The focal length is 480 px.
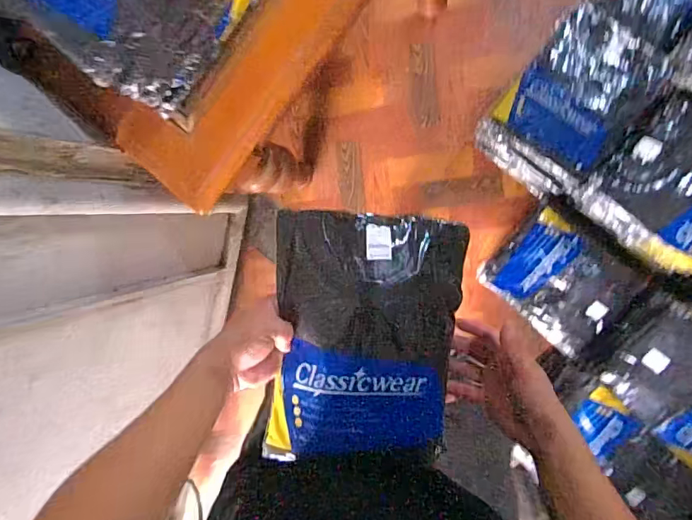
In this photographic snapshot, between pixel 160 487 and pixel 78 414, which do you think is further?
pixel 78 414

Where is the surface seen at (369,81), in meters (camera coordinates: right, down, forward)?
(0.062, -0.467, 1.247)

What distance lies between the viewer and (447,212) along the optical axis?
126.8cm

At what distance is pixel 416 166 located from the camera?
126.8 centimetres

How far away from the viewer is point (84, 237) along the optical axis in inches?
30.56

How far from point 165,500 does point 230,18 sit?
60.4cm

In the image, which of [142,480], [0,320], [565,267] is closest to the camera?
[142,480]

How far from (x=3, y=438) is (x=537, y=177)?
3.586 feet

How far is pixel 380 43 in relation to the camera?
47.40 inches

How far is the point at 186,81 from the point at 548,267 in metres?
0.833

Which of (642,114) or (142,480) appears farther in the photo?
(642,114)

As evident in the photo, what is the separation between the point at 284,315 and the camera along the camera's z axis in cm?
51.2

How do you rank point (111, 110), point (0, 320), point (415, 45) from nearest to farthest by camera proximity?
point (0, 320)
point (111, 110)
point (415, 45)

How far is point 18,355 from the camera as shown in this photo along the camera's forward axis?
71.2 centimetres

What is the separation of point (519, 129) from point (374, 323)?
0.641 meters

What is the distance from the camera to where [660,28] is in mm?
1023

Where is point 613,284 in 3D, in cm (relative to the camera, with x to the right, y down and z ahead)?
(59.4, 5.5, 105.2)

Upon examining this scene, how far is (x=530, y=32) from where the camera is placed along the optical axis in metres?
1.188

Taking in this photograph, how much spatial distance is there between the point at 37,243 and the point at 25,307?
0.319 feet

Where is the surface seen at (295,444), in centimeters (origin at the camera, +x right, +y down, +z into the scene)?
(-5.2, 19.2, 50.5)

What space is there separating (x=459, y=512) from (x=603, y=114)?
768 millimetres

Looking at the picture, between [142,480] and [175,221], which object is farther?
[175,221]

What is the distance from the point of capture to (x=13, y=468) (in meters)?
0.774
